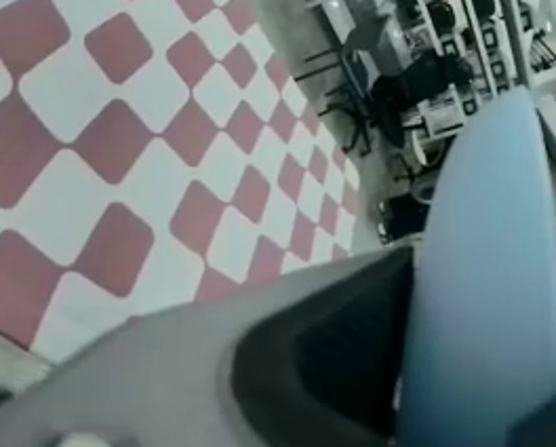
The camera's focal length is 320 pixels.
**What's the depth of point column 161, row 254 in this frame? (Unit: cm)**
40.3 cm.

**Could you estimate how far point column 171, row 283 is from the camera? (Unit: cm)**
Its depth is about 40.9 cm.

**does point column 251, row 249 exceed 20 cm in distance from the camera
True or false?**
True

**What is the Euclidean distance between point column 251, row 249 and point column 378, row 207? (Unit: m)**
It comes to 2.552 m.

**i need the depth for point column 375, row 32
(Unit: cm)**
Depth: 167.5 cm.

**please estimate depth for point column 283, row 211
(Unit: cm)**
Its depth is about 59.4 cm.

